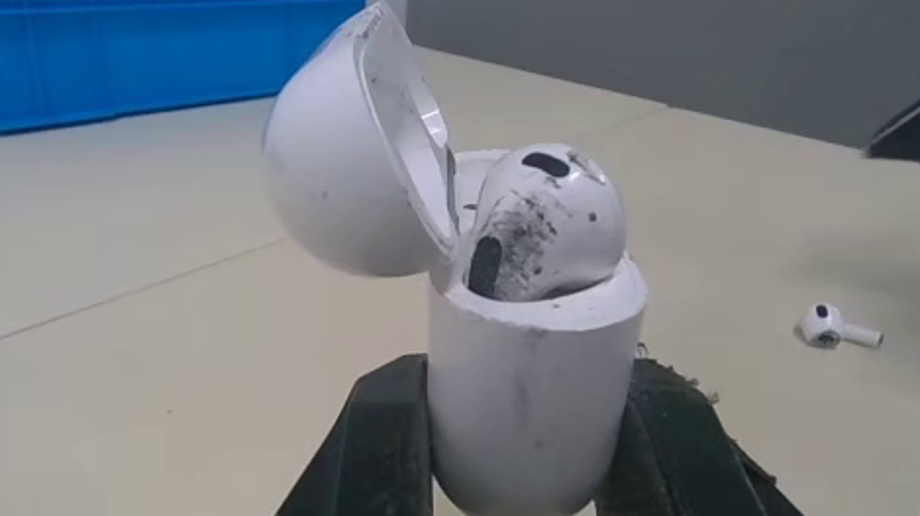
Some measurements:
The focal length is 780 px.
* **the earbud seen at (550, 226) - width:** 1.4 cm
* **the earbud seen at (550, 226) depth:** 6.8 cm
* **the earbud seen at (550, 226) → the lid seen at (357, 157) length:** 1.8 cm
